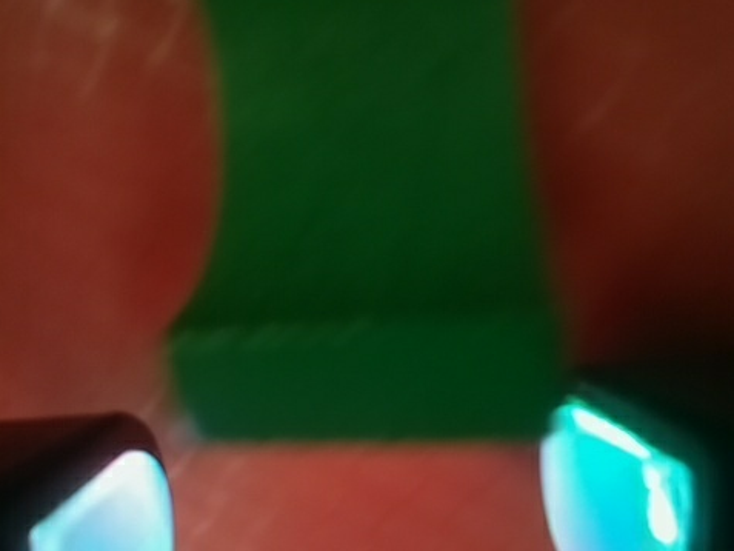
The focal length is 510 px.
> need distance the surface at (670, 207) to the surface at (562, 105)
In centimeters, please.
1.9 cm
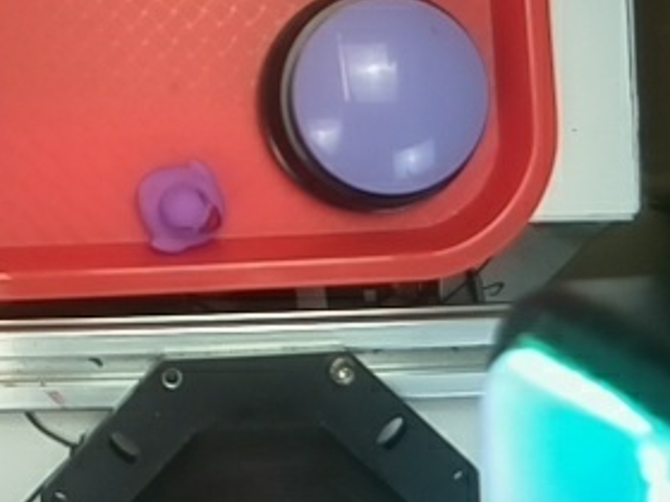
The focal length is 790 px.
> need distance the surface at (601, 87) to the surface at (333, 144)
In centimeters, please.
12.4 cm
